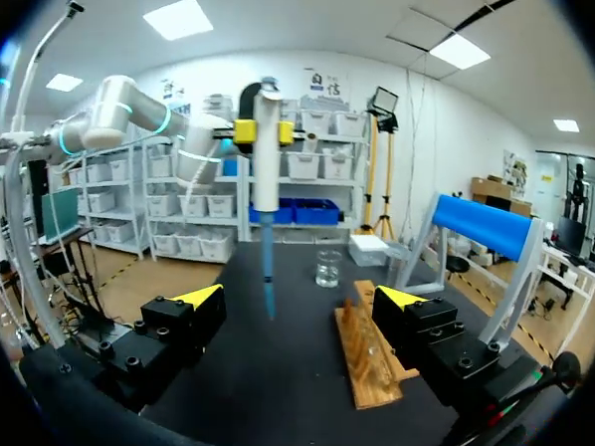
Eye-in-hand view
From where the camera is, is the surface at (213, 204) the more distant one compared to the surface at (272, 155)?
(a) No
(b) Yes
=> b
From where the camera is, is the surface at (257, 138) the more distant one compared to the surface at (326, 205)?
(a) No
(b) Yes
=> a
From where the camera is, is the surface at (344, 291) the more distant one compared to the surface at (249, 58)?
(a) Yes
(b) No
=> b
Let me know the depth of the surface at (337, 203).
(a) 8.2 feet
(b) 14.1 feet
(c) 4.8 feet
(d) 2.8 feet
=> a
